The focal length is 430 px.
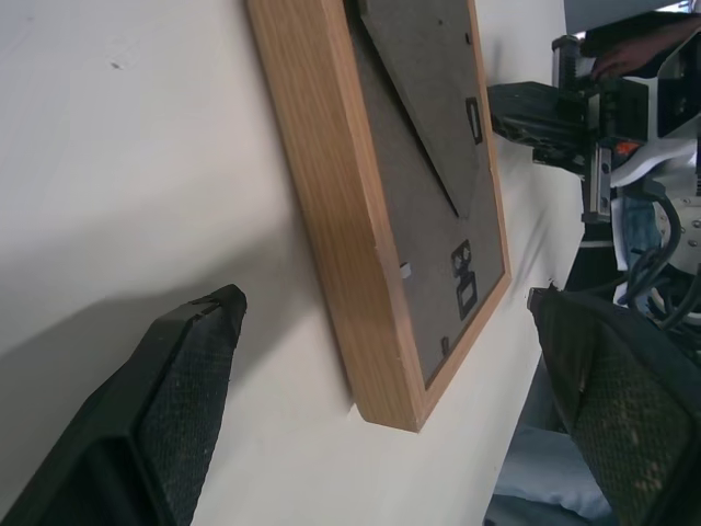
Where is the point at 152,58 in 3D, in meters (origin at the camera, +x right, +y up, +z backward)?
(-0.040, 0.042, -0.086)

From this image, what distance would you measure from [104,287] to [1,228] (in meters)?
0.019

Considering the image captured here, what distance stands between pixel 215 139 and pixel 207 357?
0.050 m

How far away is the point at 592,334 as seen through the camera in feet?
0.249

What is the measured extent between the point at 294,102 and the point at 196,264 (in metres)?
0.046

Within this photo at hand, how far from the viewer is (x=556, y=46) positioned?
0.857ft

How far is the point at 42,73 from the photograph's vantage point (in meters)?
0.071

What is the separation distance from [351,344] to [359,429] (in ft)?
0.133

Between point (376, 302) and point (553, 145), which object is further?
point (553, 145)

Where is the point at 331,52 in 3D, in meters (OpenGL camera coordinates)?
(-0.004, 0.048, -0.096)

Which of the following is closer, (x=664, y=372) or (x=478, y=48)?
(x=664, y=372)

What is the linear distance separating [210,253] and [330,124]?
0.042 meters

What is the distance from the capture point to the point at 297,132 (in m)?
0.109

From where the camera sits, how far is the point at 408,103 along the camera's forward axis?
0.123 metres

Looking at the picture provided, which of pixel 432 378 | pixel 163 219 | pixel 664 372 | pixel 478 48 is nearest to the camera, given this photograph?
pixel 664 372

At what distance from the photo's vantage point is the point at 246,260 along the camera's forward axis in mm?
107

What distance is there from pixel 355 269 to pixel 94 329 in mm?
62

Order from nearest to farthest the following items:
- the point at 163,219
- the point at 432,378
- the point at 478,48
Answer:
the point at 163,219
the point at 432,378
the point at 478,48

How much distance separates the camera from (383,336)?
0.119m

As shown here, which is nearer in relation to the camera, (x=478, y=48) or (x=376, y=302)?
(x=376, y=302)

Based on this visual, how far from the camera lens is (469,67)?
0.175 m

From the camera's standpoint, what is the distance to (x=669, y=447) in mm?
58

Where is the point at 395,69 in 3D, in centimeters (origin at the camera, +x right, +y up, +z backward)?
(1.2, 5.2, -11.4)
